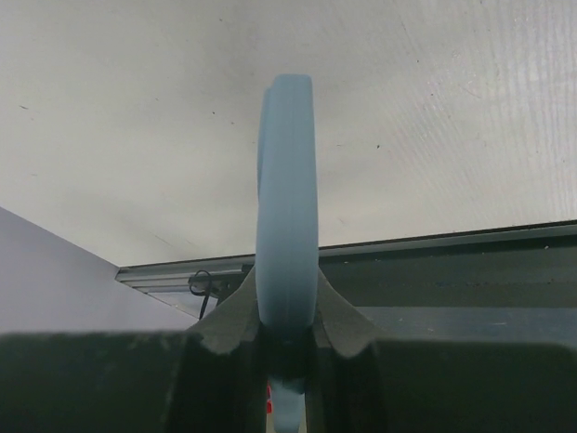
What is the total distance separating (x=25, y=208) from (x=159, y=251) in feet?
0.620

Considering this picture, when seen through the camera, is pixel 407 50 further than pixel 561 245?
No

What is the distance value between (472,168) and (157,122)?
231 mm

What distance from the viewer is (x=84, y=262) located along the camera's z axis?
0.674m

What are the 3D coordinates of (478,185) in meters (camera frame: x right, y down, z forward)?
(0.136, -0.022, 0.258)

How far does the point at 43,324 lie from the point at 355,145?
62.4cm

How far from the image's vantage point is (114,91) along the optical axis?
257mm

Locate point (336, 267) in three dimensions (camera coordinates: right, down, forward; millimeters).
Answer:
(57, 60, 426)

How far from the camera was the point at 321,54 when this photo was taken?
198mm

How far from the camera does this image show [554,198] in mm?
253

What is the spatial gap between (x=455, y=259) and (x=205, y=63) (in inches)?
11.17

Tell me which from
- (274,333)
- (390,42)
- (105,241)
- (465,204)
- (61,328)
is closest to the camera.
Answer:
(274,333)

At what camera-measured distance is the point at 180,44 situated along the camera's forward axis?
21.1 centimetres

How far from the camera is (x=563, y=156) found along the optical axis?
21.9 cm

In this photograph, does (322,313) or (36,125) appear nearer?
(322,313)

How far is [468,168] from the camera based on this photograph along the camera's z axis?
9.70 inches

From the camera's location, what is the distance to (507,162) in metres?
0.234

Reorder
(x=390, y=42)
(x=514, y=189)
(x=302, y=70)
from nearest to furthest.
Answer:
1. (x=390, y=42)
2. (x=302, y=70)
3. (x=514, y=189)

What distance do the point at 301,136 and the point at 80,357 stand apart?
6.5cm

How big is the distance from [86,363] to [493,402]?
0.035 m

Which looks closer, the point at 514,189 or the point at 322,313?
the point at 322,313

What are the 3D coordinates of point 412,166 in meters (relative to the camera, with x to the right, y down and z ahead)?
(0.088, -0.035, 0.257)

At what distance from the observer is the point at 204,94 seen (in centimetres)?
24.2
